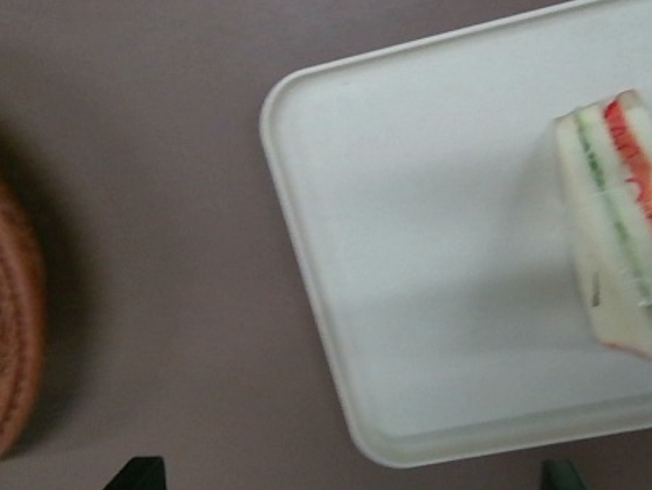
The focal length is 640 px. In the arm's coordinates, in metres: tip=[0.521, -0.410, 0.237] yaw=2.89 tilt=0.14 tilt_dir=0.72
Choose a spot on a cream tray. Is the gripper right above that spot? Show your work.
Cream tray: pixel (418, 272)
Where the gripper would land: (413, 240)
Error right in the picture ≈ 0.002 m
Error up in the picture ≈ -0.021 m
Picture right, in the arm's axes = (cos(yaw), sin(yaw)) = (cos(2.89), sin(2.89)) = (-0.969, 0.249)
Picture up, in the arm's axes = (-sin(yaw), cos(yaw)) = (-0.249, -0.969)
Move = error right · picture right + error up · picture up = 0.002 · (-0.969, 0.249) + (-0.021) · (-0.249, -0.969) = (0.003, 0.021) m
New position = tip + move = (0.521, -0.410) + (0.003, 0.021) = (0.524, -0.389) m
Distance to move = √(0.003² + 0.021²) = 0.021 m
Lined up (within 0.02 m)? 0.021 ≥ 0.02, so no
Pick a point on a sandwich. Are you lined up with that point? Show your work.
Sandwich: pixel (639, 230)
Where the gripper would land: (413, 240)
Error right in the picture ≈ 0.116 m
Error up in the picture ≈ 0.023 m
Picture right, in the arm's axes = (cos(yaw), sin(yaw)) = (cos(2.89), sin(2.89)) = (-0.969, 0.249)
Picture up, in the arm's axes = (-sin(yaw), cos(yaw)) = (-0.249, -0.969)
Move = error right · picture right + error up · picture up = 0.116 · (-0.969, 0.249) + 0.023 · (-0.249, -0.969) = (-0.118, 0.007) m
New position = tip + move = (0.521, -0.410) + (-0.118, 0.007) = (0.403, -0.403) m
Distance to move = √((-0.118)² + 0.007²) = 0.118 m
Lined up (within 0.02 m)? 0.118 ≥ 0.02, so no
